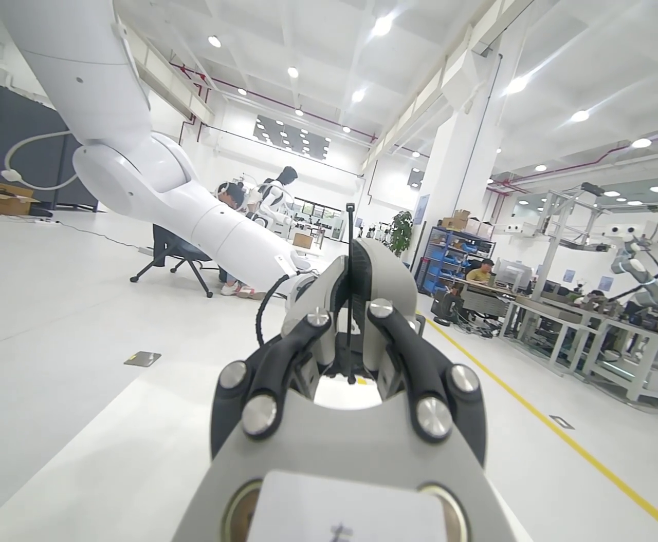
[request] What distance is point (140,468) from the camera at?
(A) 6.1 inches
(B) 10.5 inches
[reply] (B)
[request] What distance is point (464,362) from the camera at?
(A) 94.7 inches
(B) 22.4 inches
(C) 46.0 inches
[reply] (A)
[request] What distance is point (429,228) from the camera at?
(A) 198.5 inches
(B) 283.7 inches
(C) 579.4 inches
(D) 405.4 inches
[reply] (A)
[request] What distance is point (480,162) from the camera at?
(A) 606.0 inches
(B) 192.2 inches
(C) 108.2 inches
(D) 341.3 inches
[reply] (B)
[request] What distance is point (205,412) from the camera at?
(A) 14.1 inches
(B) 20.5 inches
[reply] (A)
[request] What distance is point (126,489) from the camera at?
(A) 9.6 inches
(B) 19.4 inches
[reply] (A)
